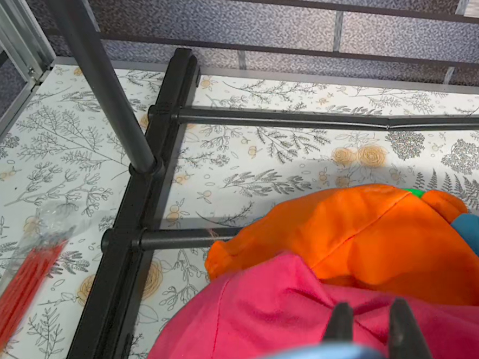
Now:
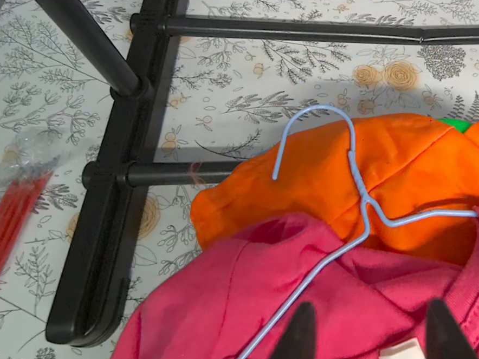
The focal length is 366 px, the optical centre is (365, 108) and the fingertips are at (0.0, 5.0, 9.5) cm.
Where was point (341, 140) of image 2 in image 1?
[324, 204]
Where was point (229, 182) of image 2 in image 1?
[238, 238]
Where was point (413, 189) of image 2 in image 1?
[381, 239]
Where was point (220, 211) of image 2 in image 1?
[231, 258]
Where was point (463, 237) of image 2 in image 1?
[421, 277]
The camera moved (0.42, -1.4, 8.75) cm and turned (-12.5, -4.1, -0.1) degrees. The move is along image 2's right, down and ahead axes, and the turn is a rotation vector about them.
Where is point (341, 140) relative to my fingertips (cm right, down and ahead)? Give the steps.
Same point in image 1: (324, 204)
Lens distortion: small, but non-square pixels can throw off triangulation
Depth: about 25.7 cm
Right of the camera = (x - centre x) * depth / focal length = (341 - 365) * 25.7 / 366 = -1.7 cm
Down from the camera = (y - centre y) * depth / focal length = (140 - 108) * 25.7 / 366 = 2.2 cm
From the fingertips = (right, down, depth) - fingertips = (-1.7, 2.2, 25.7) - (0.0, 5.0, 9.5) = (-1.7, -2.8, 16.2) cm
Is that point where the fingertips would close? no
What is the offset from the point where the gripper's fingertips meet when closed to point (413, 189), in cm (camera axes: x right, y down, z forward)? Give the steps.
Same point in image 1: (381, 239)
Lens distortion: small, but non-square pixels can throw off triangulation
Depth: about 24.1 cm
Right of the camera: about 3.1 cm
Down from the camera: about 5.0 cm
From the fingertips = (right, down, depth) - fingertips = (3.1, 5.0, 24.1) - (0.0, 5.0, 9.5) = (3.1, 0.0, 14.6) cm
Is that point where the fingertips would close? no
